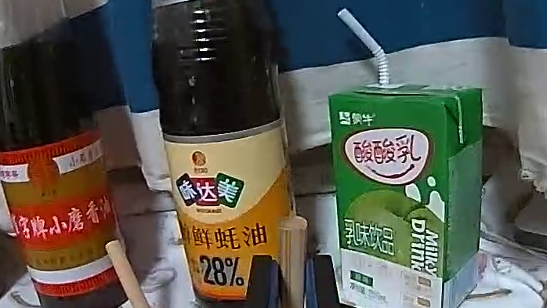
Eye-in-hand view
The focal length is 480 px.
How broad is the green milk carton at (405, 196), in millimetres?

73

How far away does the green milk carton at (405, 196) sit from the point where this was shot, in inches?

8.4

